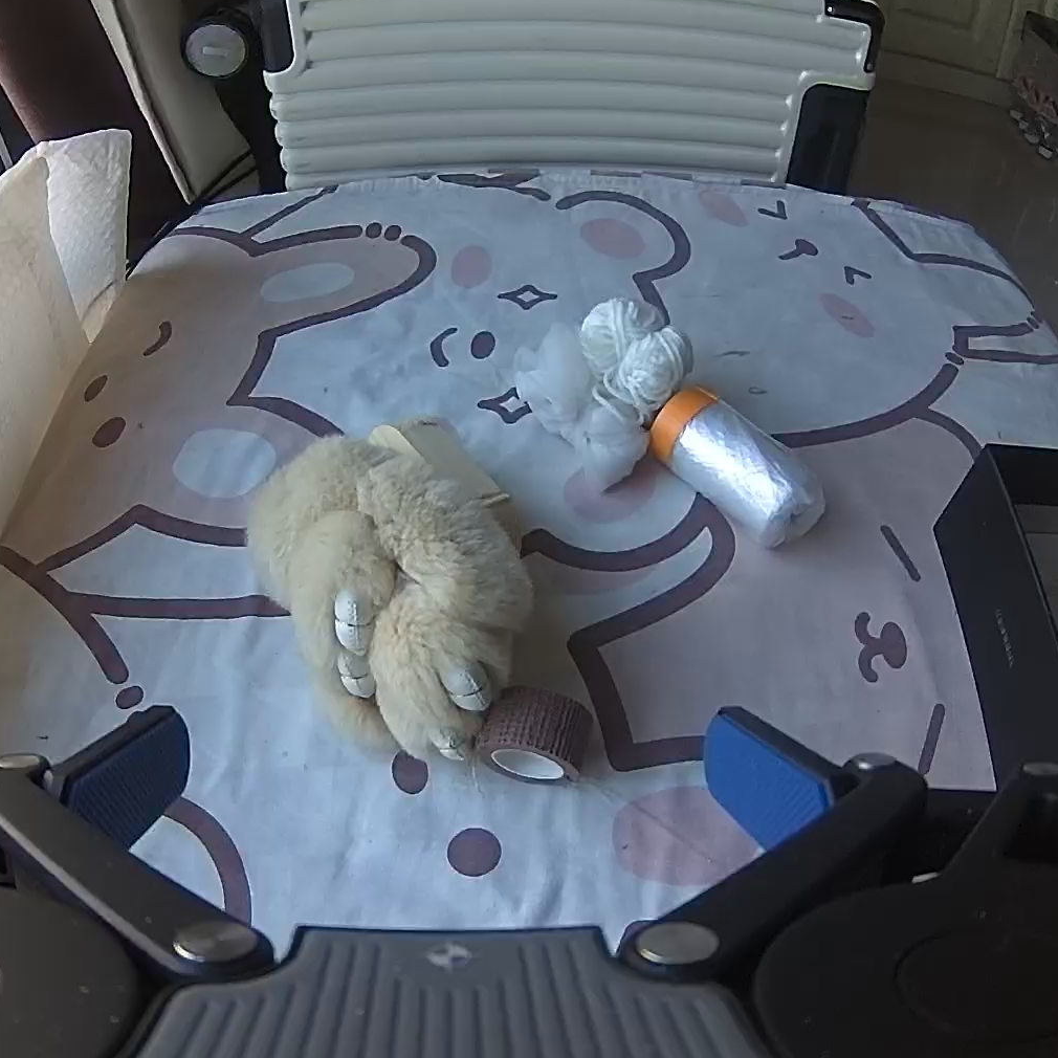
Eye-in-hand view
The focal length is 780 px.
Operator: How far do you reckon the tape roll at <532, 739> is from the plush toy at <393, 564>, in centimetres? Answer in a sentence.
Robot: Measured point to point, the tape roll at <532, 739> and the plush toy at <393, 564> are 8.3 cm apart.
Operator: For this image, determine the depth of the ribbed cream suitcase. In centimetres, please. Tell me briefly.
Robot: The ribbed cream suitcase sits 49.5 cm from the camera.
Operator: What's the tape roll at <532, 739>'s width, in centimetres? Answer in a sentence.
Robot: The physical width of the tape roll at <532, 739> comes out to 4.0 cm.
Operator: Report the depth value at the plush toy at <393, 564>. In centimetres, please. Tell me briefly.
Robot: The depth of the plush toy at <393, 564> is 28.9 cm.
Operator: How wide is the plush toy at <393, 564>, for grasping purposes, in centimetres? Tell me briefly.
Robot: Width-wise, the plush toy at <393, 564> comes in at 9.3 cm.
